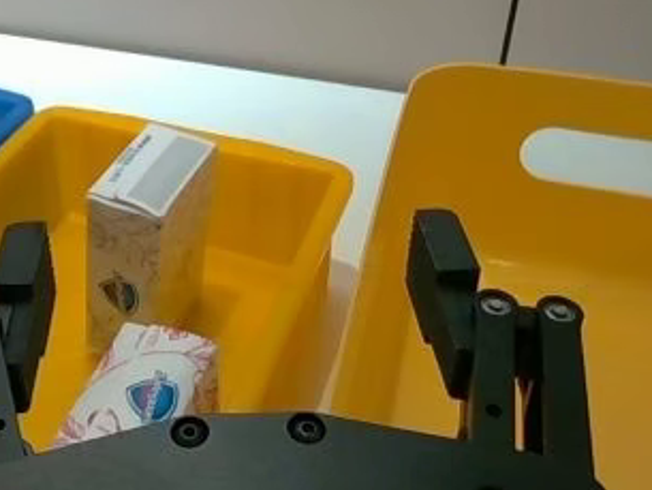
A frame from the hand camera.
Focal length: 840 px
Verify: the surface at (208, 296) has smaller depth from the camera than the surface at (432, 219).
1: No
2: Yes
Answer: 1
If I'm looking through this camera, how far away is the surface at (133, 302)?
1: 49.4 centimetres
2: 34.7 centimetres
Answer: 2
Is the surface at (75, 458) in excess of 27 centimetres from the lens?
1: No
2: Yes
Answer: 1
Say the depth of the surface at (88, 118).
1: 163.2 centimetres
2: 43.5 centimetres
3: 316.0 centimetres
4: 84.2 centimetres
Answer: 2
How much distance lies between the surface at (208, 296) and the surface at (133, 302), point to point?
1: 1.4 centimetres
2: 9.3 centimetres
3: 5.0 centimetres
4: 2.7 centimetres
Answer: 2
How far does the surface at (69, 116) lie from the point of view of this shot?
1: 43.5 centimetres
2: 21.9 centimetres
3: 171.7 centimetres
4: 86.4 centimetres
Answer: 1
